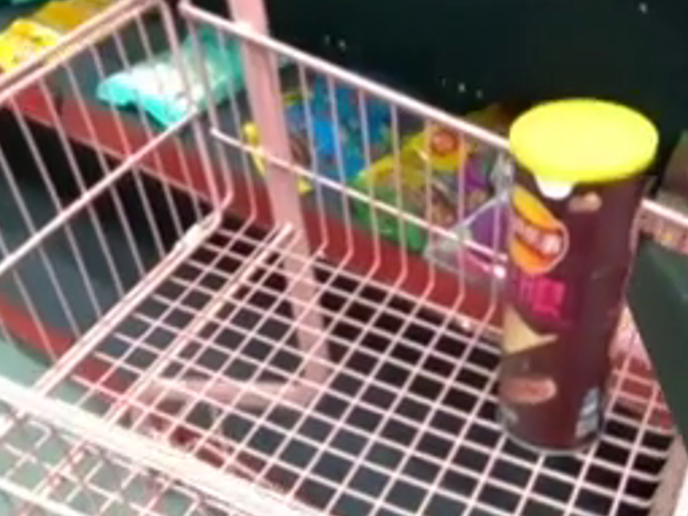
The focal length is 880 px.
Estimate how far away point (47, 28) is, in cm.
111.0
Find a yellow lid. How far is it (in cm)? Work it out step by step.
Position in the image: (586, 141)
Endpoints: (511, 141), (656, 141)
Size in the image = 656 - 511 = 145 px
Actual size: about 6.8 cm
Depth = focal length * actual size / size in the image = 880 * 6.8 / 145 = 41.3 cm
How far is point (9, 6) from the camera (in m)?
1.168
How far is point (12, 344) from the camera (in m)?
1.422
